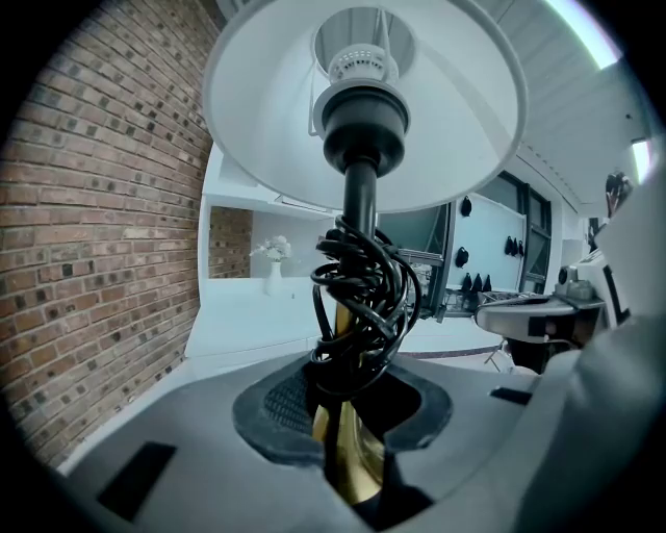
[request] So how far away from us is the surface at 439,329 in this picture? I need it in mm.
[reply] Roughly 1537 millimetres.
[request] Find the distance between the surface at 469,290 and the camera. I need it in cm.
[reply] Maybe 164.7 centimetres.
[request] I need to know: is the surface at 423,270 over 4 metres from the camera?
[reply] No
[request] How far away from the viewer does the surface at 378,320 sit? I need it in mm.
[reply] About 67 millimetres from the camera.
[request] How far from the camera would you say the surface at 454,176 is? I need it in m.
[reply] Depth: 0.100 metres.
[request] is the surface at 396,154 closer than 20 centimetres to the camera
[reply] Yes
